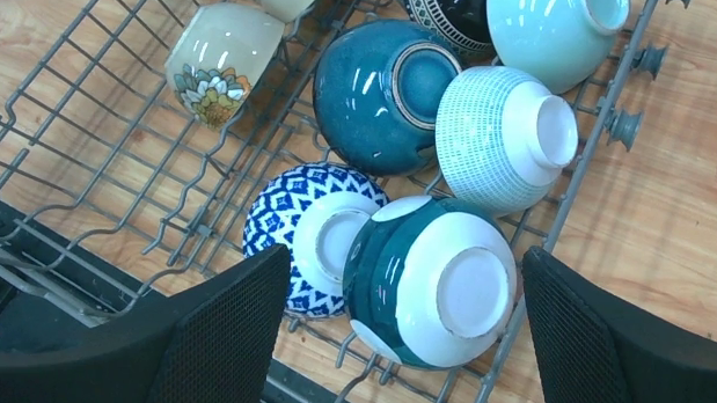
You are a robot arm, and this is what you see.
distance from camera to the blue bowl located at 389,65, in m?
It's about 0.332 m away.
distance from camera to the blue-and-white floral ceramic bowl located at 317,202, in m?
It's about 0.323 m away.
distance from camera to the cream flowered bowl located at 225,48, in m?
It's about 0.383 m away.
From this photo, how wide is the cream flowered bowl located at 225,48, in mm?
Looks like 66 mm.
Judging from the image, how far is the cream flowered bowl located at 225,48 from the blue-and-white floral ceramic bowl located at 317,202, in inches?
Looks like 6.2 in.
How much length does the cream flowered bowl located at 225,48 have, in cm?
Looks like 9.8 cm.
